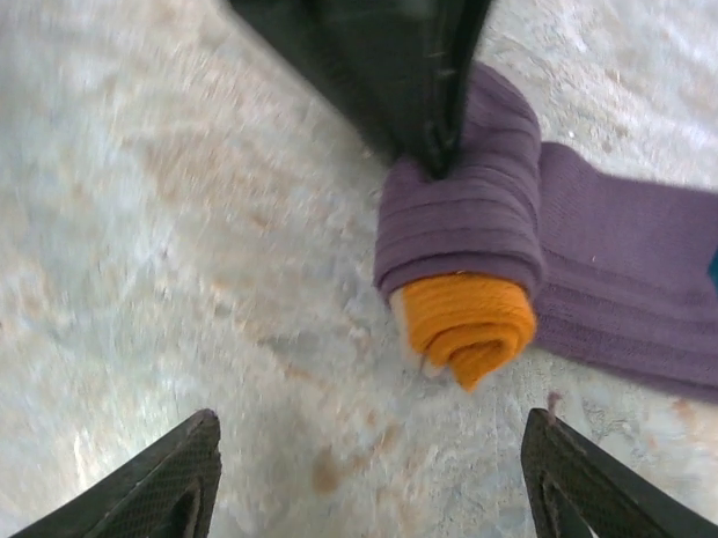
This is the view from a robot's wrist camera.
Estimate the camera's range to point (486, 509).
13.3 centimetres
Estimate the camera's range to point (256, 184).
16.5 centimetres
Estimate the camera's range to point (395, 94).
10.0 centimetres
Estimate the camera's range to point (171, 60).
18.2 centimetres
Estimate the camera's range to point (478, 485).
13.5 centimetres
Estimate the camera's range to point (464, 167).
13.4 centimetres
